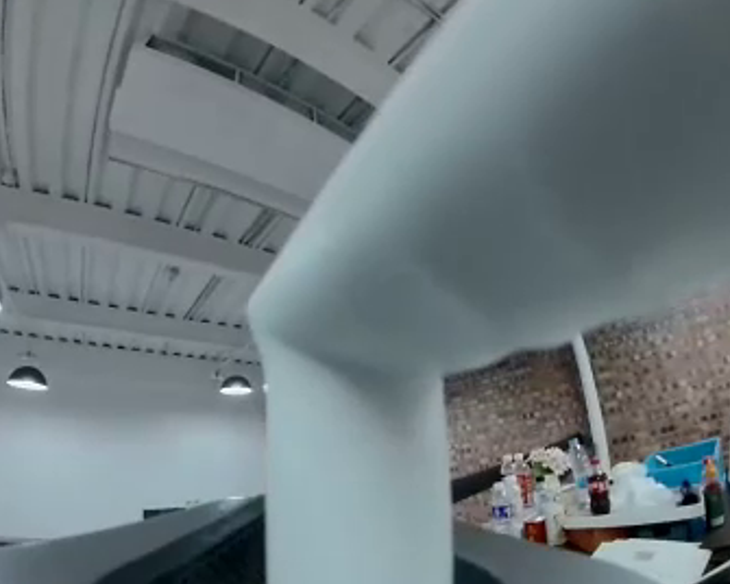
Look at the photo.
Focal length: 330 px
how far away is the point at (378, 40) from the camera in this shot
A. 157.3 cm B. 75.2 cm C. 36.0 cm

A.

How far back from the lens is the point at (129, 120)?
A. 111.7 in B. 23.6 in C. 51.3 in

C.

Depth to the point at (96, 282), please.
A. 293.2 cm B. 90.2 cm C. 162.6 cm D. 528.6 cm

A.

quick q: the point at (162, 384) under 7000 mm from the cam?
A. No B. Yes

B.

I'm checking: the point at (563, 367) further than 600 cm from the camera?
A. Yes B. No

B.

